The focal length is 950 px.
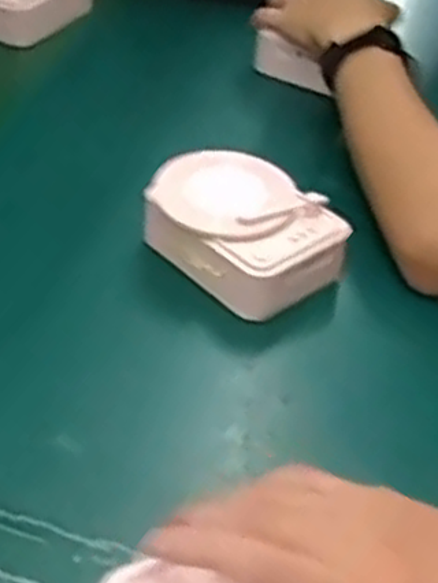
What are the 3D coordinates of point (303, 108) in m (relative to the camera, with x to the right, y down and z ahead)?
(0.077, -0.169, 0.885)

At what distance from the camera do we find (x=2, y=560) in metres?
0.500

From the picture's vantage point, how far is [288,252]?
2.148 feet

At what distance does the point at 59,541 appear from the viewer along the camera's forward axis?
51.1cm

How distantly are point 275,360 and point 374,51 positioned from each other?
11.09 inches

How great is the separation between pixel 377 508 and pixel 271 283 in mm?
248

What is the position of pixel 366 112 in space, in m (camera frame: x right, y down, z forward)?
(0.111, -0.136, 0.733)

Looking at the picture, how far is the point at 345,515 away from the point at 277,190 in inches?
13.29

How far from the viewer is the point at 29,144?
0.847 meters

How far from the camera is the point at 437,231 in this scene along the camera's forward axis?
661 mm

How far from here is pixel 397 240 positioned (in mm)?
687

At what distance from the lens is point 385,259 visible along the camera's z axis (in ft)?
2.339

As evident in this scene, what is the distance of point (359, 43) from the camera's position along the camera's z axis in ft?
2.570

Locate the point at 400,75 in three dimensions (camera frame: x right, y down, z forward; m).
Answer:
(0.140, -0.168, 0.753)

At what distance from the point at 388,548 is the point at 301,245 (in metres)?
0.297

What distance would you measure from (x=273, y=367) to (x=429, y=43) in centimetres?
58.1

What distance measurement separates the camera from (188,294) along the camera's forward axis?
0.684 meters
